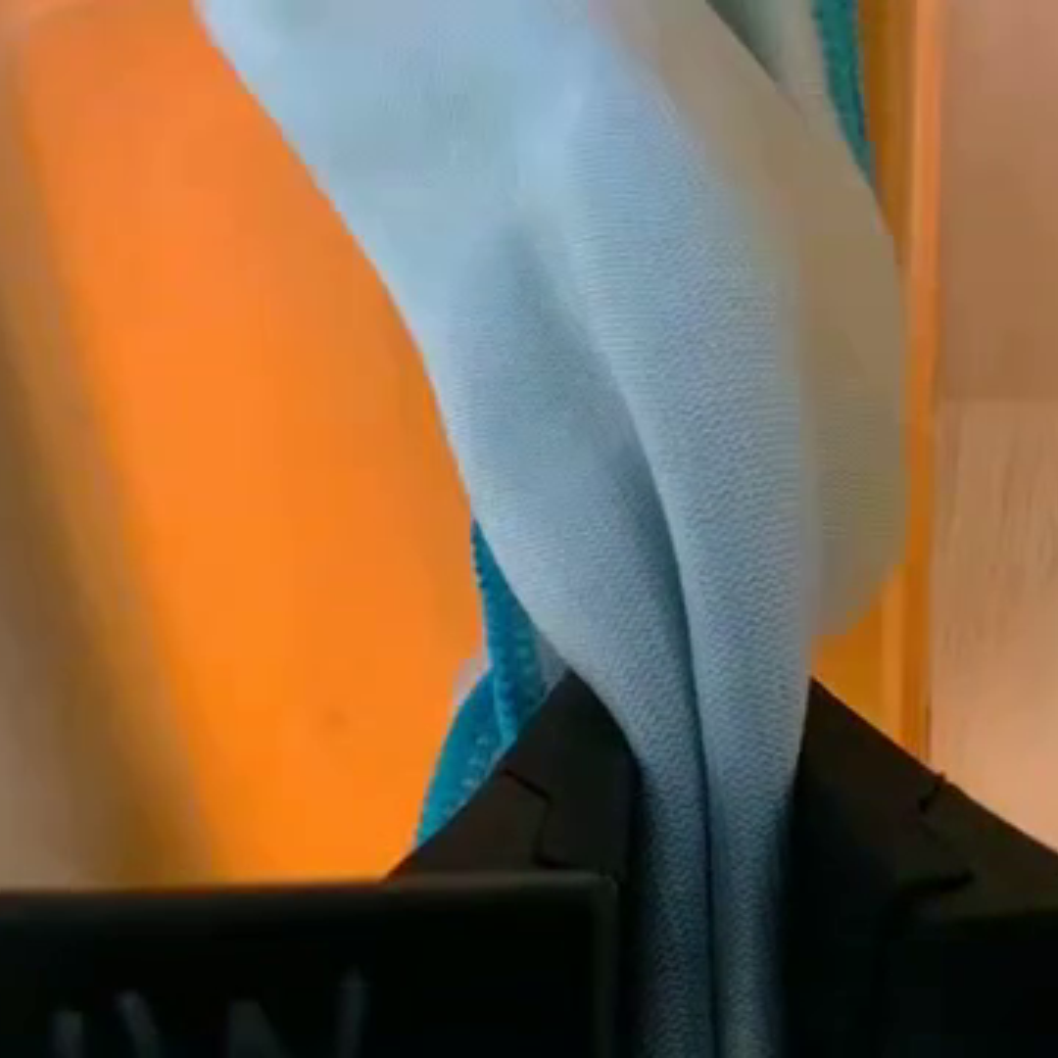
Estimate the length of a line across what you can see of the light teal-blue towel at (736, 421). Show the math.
Actual span ≈ 4.7 cm
Edges: (482, 531), (896, 353)
Apparent span = √((896 − 482)² + (531 − 353)²) = 451 px
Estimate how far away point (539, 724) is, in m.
0.083
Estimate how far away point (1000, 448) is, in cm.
14.1
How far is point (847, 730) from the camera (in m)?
0.083
